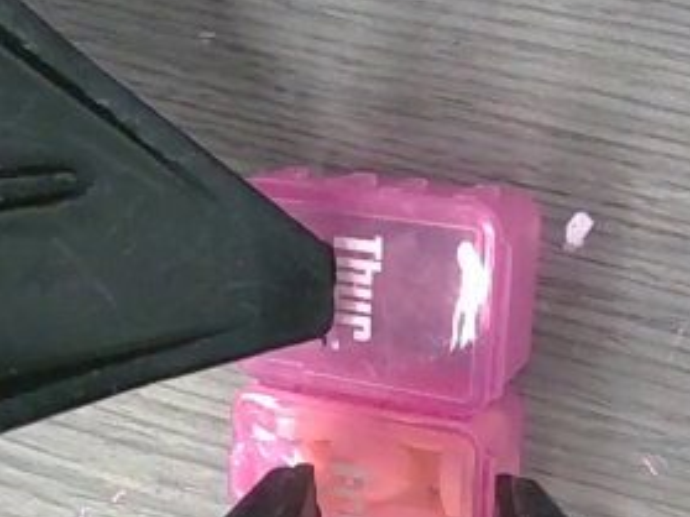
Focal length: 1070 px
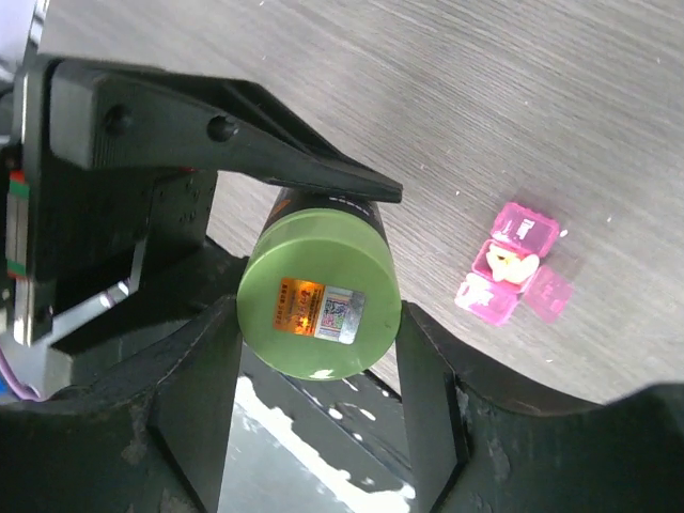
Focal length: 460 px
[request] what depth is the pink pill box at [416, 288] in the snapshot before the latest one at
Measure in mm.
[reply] approx. 131 millimetres
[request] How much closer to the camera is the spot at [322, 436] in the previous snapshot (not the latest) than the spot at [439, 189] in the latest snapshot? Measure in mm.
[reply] 223 millimetres
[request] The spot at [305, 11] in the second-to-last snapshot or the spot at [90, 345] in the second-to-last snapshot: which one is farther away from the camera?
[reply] the spot at [305, 11] in the second-to-last snapshot
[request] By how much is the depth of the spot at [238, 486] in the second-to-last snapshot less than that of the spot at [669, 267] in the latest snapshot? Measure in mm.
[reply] 161 millimetres
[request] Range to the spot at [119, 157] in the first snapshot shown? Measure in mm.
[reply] approx. 117 millimetres
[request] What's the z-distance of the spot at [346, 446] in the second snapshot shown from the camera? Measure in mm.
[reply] approx. 439 millimetres
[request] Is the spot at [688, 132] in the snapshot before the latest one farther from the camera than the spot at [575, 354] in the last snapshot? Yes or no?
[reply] no
